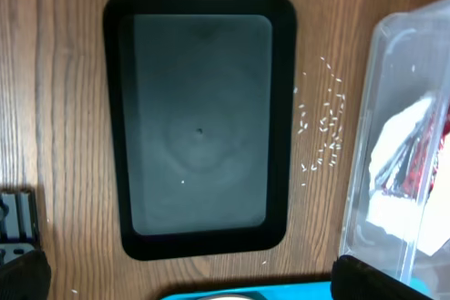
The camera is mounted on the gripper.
How far forward along the tool axis does the black tray located at (x=200, y=126) sit relative to the gripper's fingertips? Answer: 25.0 cm
Sideways, where's the black tray located at (x=200, y=126) compared to the fingertips? Answer: right: 0.9 cm
